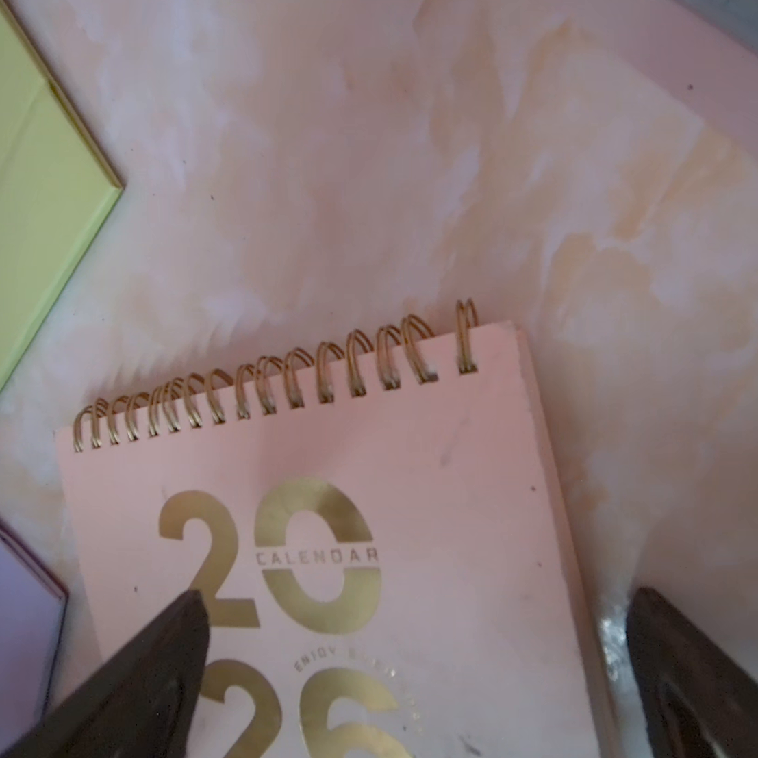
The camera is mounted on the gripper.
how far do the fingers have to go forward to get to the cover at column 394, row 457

About 17 millimetres along the axis.

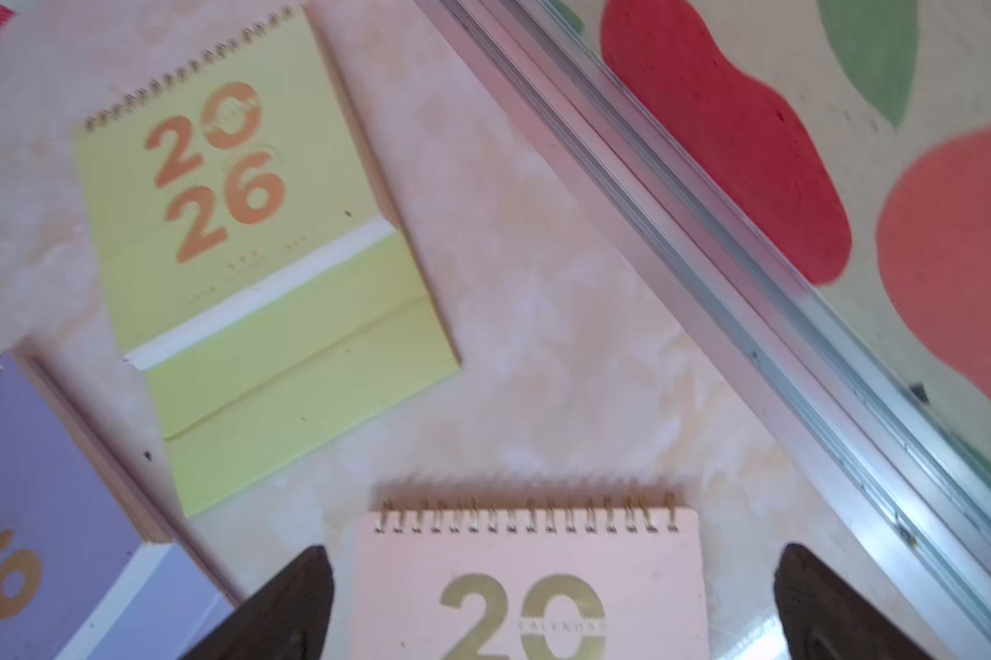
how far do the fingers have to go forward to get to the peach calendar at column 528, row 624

About 60 millimetres along the axis.

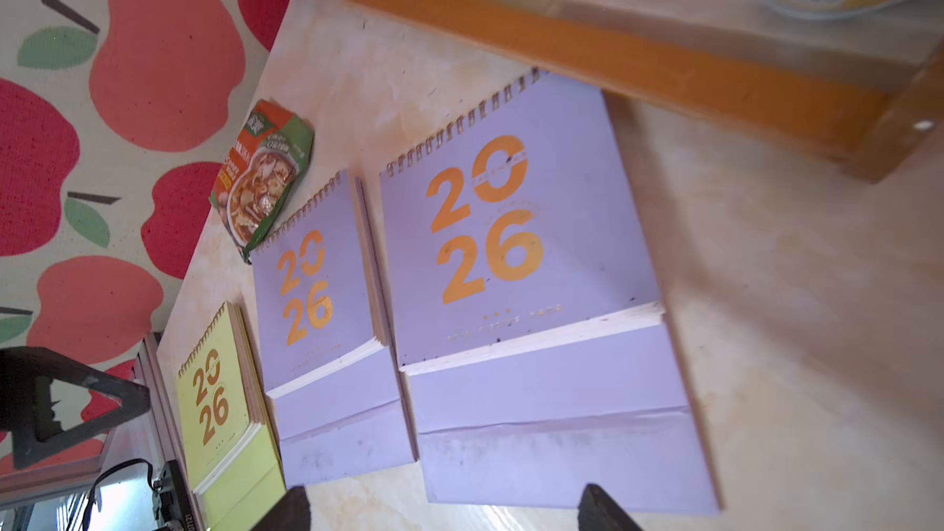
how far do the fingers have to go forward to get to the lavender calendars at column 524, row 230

About 136 millimetres along the axis.

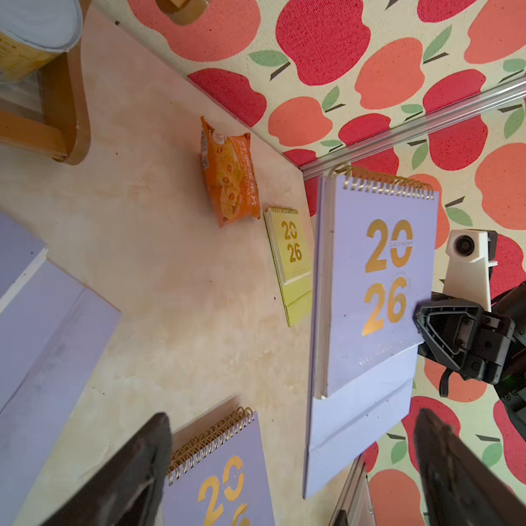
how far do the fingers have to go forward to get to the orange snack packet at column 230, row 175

About 343 millimetres along the axis.

